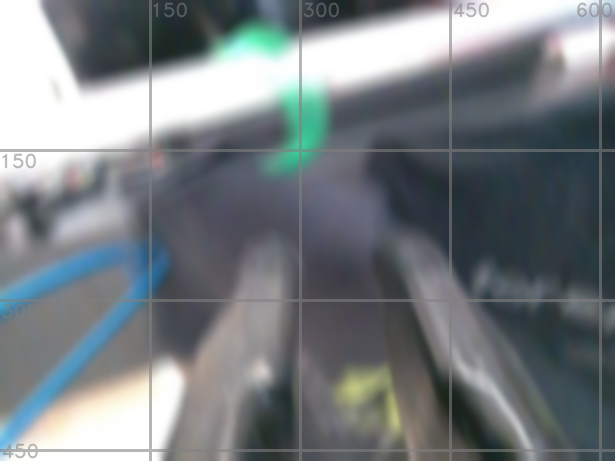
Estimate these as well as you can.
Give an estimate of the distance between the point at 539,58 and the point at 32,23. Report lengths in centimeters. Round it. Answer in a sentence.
The direct distance between the point at 539,58 and the point at 32,23 works out to 108 cm.
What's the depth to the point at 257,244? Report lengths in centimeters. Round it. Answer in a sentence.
The range from the camera to the point at 257,244 is 9 cm.
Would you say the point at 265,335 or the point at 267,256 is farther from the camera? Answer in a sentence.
Seen from the camera, of the point at 265,335 and the point at 267,256 the further one is the point at 267,256.
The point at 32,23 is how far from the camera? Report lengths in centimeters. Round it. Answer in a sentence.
The z-distance from the camera to the point at 32,23 is 78 cm.
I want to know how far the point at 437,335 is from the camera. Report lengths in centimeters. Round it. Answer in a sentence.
The depth of the point at 437,335 is 6 cm.
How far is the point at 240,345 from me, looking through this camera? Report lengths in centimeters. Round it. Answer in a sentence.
The distance from the camera to the point at 240,345 is 6 cm.
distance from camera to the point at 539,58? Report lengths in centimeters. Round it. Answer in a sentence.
The point at 539,58 appears at a camera distance of 88 cm.
